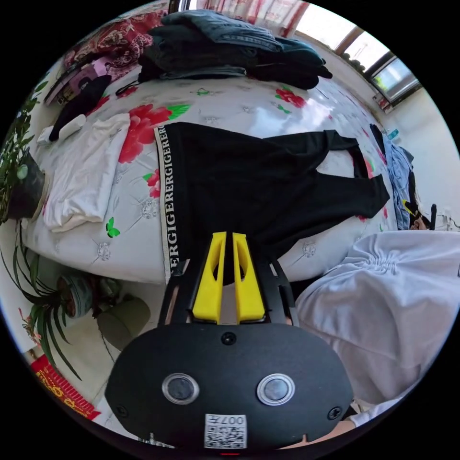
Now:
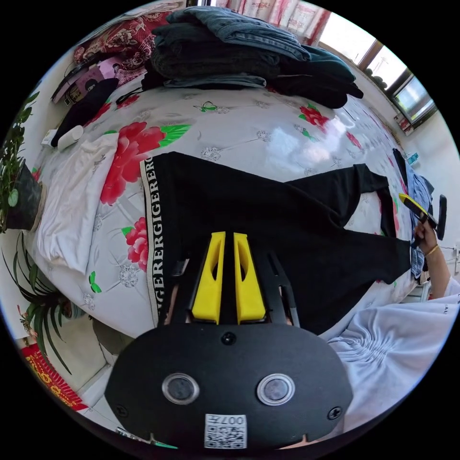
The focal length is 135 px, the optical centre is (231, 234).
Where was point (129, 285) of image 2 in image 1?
[151, 216]
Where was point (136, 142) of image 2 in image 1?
[147, 118]
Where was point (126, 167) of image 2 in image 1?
[141, 135]
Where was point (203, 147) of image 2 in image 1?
[204, 118]
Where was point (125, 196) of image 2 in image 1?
[144, 154]
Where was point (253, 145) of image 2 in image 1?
[241, 116]
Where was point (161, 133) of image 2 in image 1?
[168, 111]
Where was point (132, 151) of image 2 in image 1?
[145, 124]
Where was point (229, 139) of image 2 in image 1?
[222, 113]
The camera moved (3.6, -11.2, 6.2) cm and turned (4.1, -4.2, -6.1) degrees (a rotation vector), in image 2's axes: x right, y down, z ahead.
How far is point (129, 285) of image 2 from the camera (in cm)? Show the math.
Same point in image 1: (151, 216)
Lens distortion: too large to triangulate
Estimated depth ≈ 17.2 cm
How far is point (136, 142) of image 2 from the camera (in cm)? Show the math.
Same point in image 1: (147, 118)
Lens distortion: too large to triangulate
Estimated depth ≈ 21.5 cm
